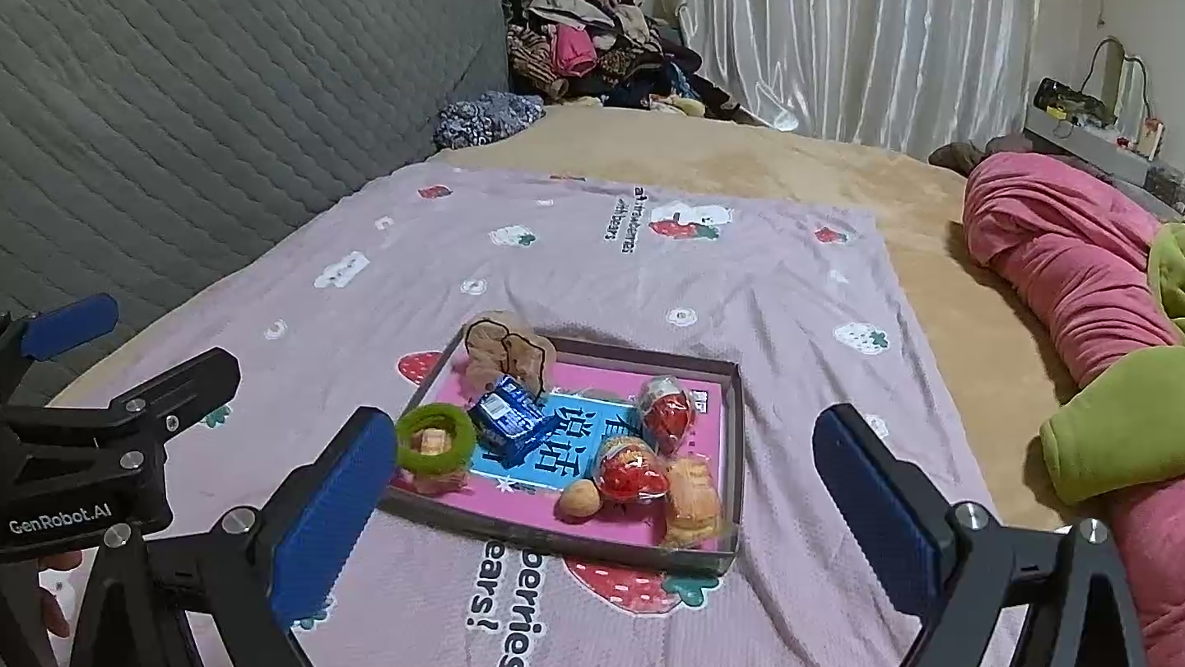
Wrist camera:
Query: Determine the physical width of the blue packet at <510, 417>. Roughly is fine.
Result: Approximately 7 centimeters
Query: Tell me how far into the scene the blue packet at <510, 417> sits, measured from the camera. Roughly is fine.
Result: Approximately 43 centimeters
